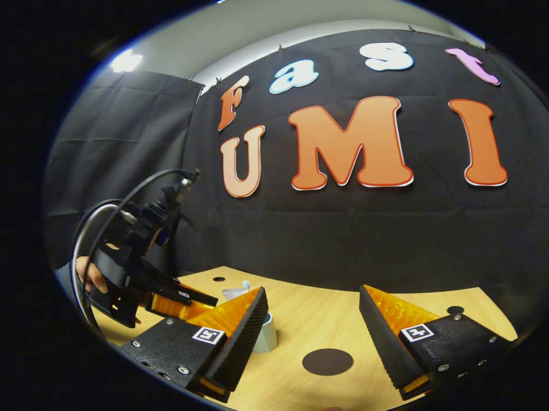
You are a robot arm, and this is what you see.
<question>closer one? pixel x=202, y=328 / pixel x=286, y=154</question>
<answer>pixel x=202, y=328</answer>
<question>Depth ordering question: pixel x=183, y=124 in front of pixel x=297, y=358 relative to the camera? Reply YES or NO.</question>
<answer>NO</answer>
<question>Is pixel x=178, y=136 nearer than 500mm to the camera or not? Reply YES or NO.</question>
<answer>NO</answer>
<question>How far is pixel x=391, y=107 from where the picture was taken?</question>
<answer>roughly 372mm</answer>
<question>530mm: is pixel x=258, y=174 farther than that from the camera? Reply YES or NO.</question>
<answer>YES</answer>
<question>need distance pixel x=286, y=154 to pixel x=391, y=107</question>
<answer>roughly 370mm</answer>
